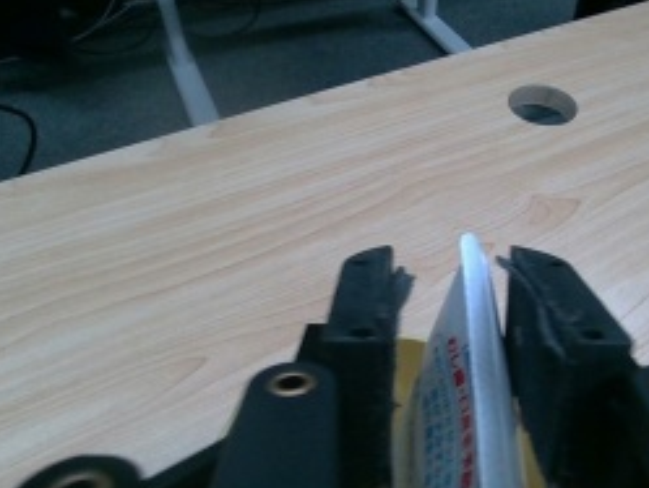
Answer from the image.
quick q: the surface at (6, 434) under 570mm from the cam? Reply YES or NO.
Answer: YES
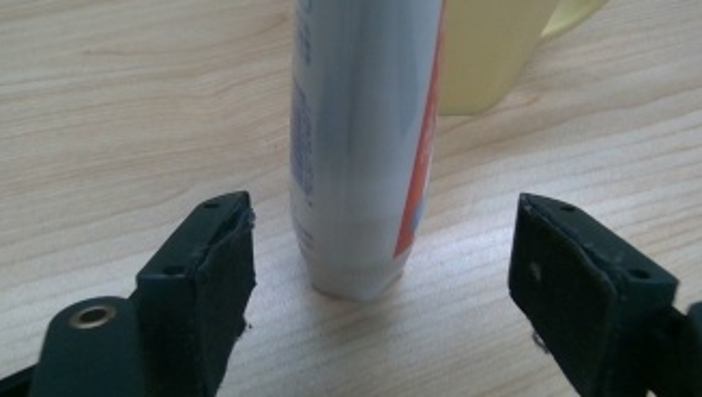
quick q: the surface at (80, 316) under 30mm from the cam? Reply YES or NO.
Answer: NO
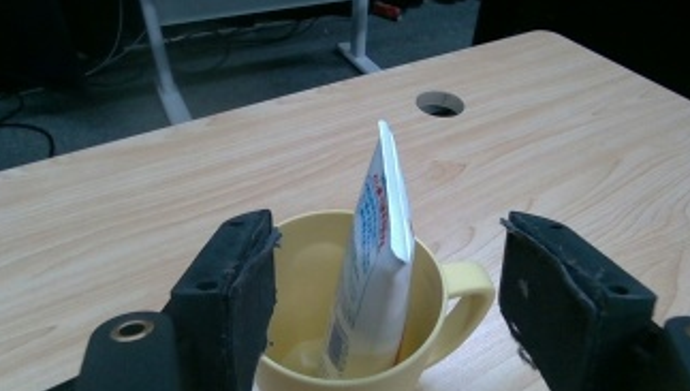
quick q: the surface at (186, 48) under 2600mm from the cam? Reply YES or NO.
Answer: YES
